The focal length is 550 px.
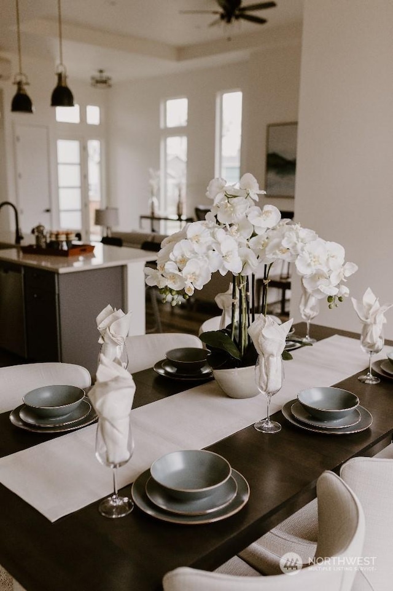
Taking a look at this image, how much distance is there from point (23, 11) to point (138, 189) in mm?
4980

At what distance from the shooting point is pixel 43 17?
6781 mm

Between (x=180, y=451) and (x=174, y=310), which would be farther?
(x=174, y=310)

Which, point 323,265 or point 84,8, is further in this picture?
point 84,8

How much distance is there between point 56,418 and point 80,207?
9071 mm

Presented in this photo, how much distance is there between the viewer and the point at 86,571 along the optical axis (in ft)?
3.13

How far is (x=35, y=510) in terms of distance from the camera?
1.14 m

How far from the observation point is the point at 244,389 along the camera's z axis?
5.57 ft

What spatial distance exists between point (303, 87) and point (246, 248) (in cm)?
248

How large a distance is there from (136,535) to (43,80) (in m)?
9.14

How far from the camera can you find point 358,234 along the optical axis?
344 cm

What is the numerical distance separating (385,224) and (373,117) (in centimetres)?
64

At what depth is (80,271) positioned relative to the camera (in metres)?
3.79

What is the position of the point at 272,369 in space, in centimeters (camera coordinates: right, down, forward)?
(20, 19, 142)

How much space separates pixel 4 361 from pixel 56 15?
4630 millimetres

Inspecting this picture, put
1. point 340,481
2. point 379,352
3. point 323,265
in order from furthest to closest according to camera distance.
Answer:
point 379,352 → point 323,265 → point 340,481

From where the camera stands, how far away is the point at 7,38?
23.2 feet

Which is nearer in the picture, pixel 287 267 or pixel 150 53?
pixel 287 267

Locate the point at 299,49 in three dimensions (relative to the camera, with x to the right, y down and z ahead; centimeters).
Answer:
(133, -315, 707)

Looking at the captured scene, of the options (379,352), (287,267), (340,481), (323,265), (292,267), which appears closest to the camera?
(340,481)

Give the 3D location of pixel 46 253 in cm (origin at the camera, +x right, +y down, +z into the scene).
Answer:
(-114, -32, 421)

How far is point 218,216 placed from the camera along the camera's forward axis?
1539 mm

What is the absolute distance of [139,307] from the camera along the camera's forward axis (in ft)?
13.9
